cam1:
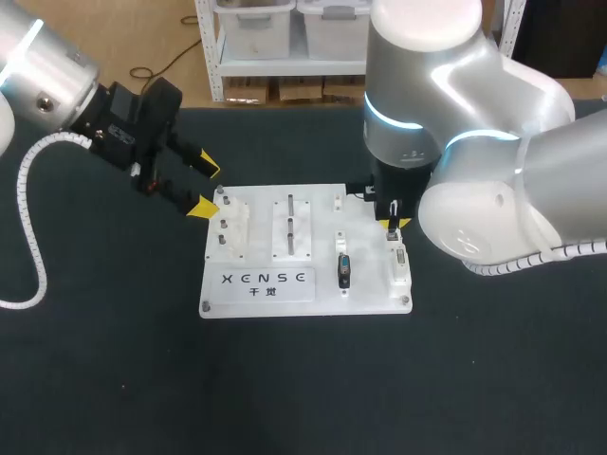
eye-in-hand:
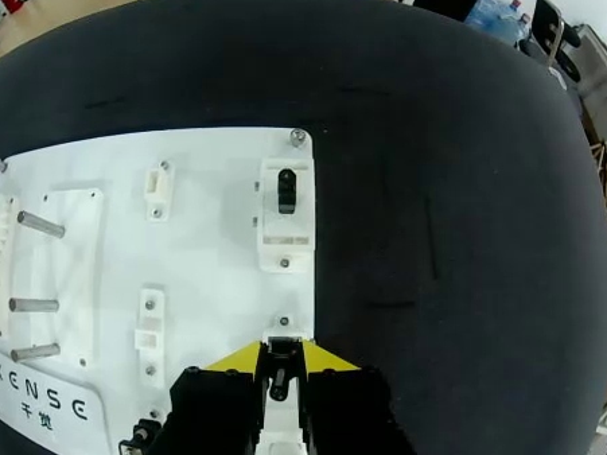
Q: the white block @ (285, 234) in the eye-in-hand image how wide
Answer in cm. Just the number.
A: 2.7
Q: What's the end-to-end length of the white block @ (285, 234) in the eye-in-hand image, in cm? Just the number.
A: 6.3
